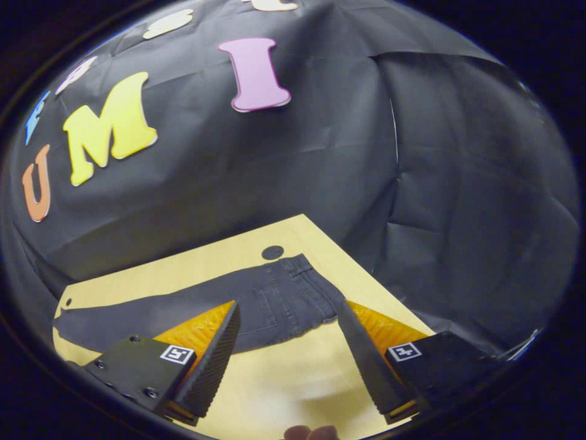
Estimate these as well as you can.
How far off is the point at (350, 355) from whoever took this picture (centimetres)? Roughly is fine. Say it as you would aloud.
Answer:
nineteen centimetres
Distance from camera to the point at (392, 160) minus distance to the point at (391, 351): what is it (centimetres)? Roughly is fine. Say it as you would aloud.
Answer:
fifty-six centimetres
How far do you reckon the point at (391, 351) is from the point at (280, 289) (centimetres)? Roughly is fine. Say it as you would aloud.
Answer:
twenty-six centimetres
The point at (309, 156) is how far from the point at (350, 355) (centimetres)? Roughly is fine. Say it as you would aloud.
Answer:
fifty-four centimetres
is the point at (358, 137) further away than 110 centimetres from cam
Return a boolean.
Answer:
false
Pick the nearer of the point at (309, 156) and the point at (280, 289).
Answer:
the point at (280, 289)
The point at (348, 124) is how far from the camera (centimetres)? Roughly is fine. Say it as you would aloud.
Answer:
fifty-three centimetres
